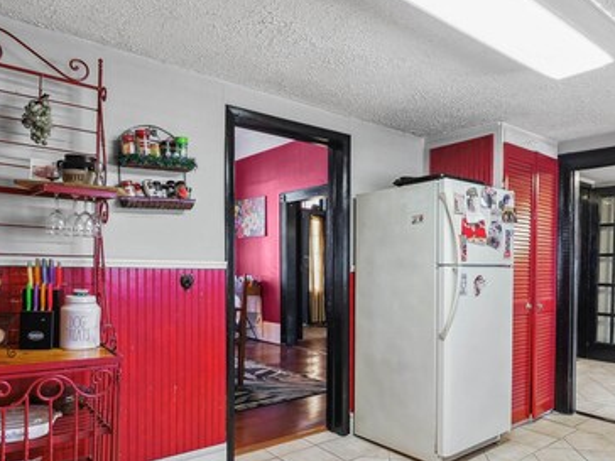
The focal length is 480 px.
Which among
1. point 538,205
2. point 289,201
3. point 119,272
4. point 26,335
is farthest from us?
point 289,201

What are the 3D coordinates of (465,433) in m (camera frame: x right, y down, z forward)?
(0.96, 1.22, 2.70)

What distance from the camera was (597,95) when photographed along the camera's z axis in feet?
9.38

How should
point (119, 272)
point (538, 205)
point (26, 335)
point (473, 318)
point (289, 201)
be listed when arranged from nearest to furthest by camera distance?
point (26, 335), point (119, 272), point (473, 318), point (538, 205), point (289, 201)

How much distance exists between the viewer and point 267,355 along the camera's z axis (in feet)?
19.3

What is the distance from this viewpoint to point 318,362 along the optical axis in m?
5.46

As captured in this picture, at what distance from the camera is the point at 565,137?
3783mm

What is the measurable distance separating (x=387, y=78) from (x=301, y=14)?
79cm

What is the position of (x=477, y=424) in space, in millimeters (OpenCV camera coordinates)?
(1057, 1208, 2782)

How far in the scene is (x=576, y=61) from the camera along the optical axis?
2189 millimetres

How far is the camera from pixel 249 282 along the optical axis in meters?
6.71

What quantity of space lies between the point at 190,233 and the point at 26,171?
0.79 metres

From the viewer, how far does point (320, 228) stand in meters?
8.05

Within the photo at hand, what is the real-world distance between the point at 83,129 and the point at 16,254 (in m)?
0.66

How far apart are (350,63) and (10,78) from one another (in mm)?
1554

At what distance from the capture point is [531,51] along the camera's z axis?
6.94 feet

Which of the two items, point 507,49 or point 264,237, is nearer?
point 507,49

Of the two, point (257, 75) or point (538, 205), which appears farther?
point (538, 205)

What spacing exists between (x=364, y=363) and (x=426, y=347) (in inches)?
23.5

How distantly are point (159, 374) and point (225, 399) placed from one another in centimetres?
44

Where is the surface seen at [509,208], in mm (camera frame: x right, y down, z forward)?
(1326, -134, 3076)

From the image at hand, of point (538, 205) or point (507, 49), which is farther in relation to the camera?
point (538, 205)

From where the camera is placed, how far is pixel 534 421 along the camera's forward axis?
11.4 feet
